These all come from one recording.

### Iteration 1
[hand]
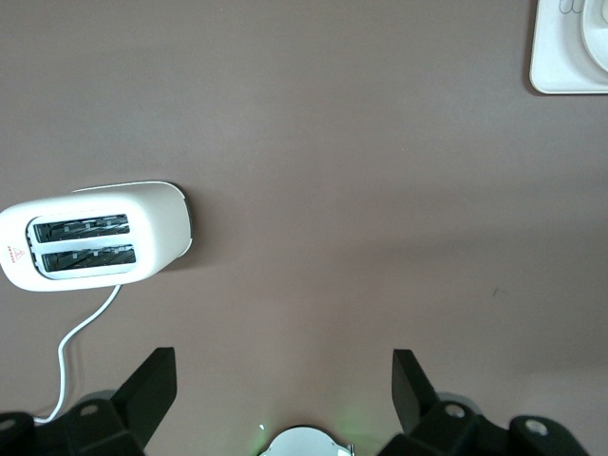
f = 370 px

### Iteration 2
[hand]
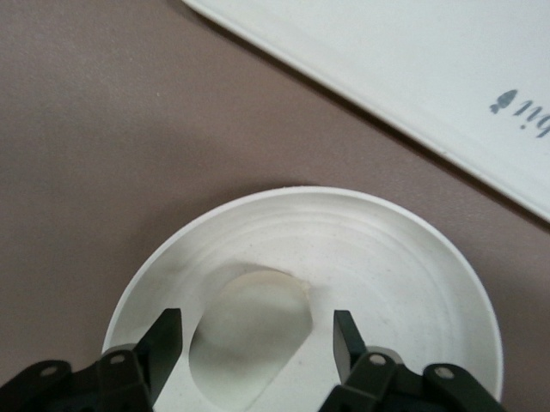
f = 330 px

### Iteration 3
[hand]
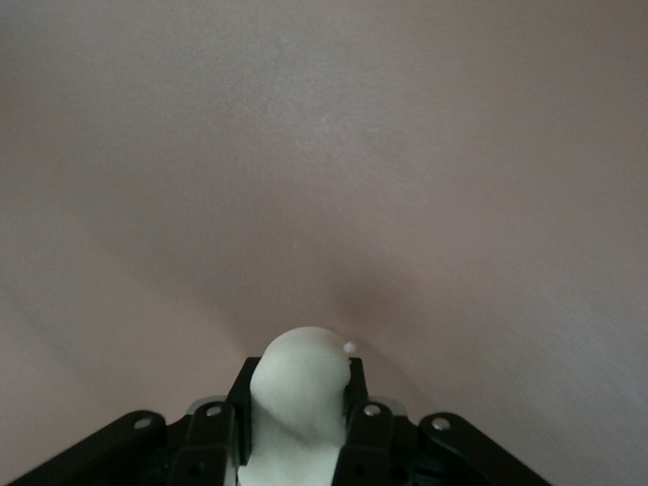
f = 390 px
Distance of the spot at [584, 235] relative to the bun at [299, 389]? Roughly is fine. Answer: 13 centimetres.
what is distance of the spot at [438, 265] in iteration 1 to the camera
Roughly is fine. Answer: 66 centimetres.
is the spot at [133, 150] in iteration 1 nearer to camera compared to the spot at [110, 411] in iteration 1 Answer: Nope.
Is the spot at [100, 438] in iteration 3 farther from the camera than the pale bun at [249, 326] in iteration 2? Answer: Nope.
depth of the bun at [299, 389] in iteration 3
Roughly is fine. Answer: 13 centimetres.
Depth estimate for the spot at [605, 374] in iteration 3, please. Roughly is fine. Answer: 16 centimetres.
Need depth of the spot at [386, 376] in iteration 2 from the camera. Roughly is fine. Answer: 10 centimetres.
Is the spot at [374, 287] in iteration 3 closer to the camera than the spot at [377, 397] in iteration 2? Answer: Nope.
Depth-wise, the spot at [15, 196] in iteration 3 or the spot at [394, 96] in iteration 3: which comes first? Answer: The spot at [394, 96] in iteration 3.
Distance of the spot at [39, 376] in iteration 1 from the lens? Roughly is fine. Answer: 70 centimetres.
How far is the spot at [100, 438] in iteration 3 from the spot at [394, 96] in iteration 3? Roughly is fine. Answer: 16 centimetres.
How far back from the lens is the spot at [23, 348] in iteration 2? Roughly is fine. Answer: 17 centimetres.
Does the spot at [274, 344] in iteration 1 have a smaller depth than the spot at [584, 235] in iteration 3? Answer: Nope.
